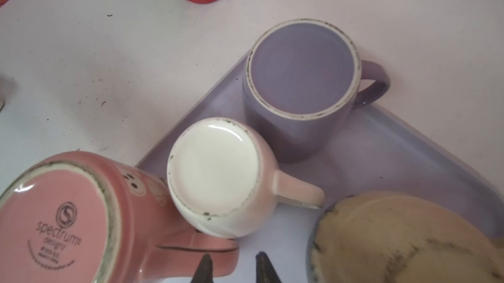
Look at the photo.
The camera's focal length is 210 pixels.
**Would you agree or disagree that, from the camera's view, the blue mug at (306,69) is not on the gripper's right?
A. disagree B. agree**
A.

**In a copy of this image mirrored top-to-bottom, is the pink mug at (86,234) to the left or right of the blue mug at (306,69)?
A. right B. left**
B.

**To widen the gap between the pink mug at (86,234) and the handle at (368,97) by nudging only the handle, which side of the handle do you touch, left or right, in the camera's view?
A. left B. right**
A.

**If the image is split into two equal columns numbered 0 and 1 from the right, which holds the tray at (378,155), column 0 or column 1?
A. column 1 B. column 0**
B.

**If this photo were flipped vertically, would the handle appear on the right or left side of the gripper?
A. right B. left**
A.

